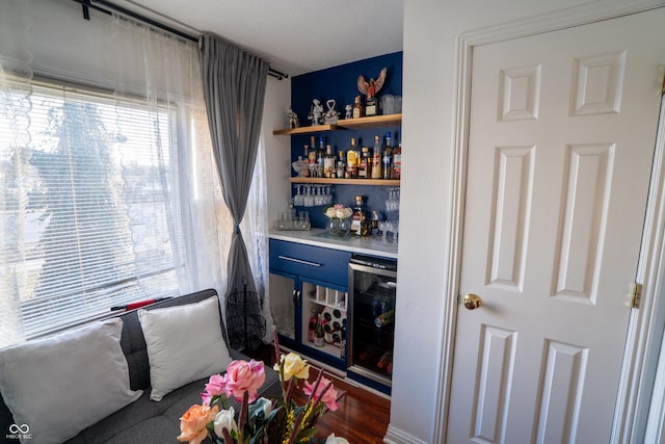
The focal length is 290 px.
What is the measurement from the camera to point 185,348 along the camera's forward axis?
1.51 meters

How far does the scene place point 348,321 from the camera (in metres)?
2.14

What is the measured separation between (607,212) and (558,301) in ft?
1.28

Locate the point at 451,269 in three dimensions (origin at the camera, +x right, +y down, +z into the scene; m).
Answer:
(0.57, 0.23, 1.40)

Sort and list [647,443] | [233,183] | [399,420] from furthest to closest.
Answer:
[233,183], [399,420], [647,443]

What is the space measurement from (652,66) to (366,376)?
2.17 m

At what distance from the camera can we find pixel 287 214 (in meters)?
2.79

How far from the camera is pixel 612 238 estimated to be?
1113 mm

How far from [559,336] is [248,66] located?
246 centimetres

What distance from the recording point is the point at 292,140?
9.20 ft

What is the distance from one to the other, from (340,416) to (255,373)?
1463 mm

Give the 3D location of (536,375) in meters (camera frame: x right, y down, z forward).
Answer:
(0.89, 0.67, 1.28)

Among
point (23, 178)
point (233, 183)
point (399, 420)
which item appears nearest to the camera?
point (23, 178)

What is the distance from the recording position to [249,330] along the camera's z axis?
7.79 ft

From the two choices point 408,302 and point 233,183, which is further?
point 233,183

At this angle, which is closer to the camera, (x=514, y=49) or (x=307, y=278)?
(x=514, y=49)

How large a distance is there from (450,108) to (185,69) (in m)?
1.67

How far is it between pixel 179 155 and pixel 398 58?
1.71 m

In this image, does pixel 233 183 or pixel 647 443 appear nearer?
pixel 647 443

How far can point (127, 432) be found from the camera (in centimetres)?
123

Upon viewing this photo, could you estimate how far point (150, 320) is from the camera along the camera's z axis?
1501mm

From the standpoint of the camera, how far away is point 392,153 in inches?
87.2

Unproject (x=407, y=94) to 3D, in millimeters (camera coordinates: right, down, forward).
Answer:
(371, -630, 1444)
